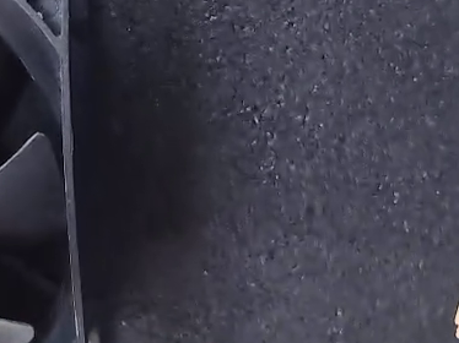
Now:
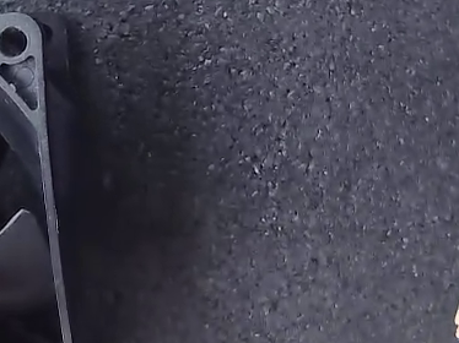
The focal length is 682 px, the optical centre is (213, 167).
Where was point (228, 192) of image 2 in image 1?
[229, 141]
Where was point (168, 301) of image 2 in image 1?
[169, 248]
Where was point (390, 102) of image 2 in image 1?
[381, 62]
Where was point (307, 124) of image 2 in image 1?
[304, 78]
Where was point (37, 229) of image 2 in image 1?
[51, 155]
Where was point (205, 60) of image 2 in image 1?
[211, 16]
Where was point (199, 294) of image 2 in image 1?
[199, 240]
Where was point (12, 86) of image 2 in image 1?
[39, 14]
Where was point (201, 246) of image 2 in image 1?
[203, 193]
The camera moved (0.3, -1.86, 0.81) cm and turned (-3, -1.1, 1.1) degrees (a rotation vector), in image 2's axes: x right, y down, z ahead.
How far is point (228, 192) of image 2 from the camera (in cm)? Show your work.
Match in image 1: (229, 141)
Lens distortion: small
Without the rotation = (229, 141) rotated by (3, 1.1, -1.1) degrees = (241, 105)
Shift in y = 105 - 192 = -87 px
Pixels from centre = 105 - 167 = -62 px
Depth = (focal length * move down - pixels from centre * move ahead) / shift = (682 * (-1.86) - (-62) * 0.81) / (-87) = (-1268.52 - (-50.22)) / (-87) = -1218.3 / (-87) = 14.0 cm
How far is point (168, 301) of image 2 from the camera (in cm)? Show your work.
Match in image 1: (169, 248)
Lens distortion: small
Without the rotation = (169, 248) rotated by (3, 1.1, -1.1) degrees = (184, 213)
Shift in y = 213 - 301 = -88 px
Pixels from centre = 213 - 167 = 46 px
Depth = (focal length * move down - pixels from centre * move ahead) / shift = (682 * (-1.86) - 46 * 0.81) / (-88) = (-1268.52 - 37.26) / (-88) = -1305.78 / (-88) = 14.8 cm
